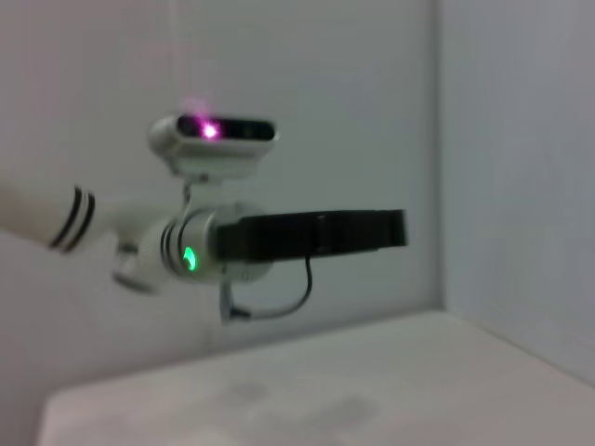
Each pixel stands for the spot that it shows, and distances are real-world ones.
Query: Quick check: how far is pixel (502, 349) from pixel (51, 280)?
Result: Approx. 24.2 in
Query: Estimate the distance from the camera to pixel (46, 319).
Result: Approx. 30.4 in
Query: Pixel (46, 60) is how far from the camera?
Result: Approx. 28.4 in
Query: Is pixel (324, 45) nearer to the camera than pixel (365, 360), or the other way round?
Result: Pixel (365, 360)
Query: Check whether the distance from the camera to pixel (502, 349) exceeds 56 in. Answer yes or no.
Result: No
Query: Is pixel (51, 280) less than 60 in away from where the picture was taken? Answer yes or no.
Result: Yes
Query: Tell me the distance from the viewpoint to pixel (474, 153).
Result: Approx. 32.6 in
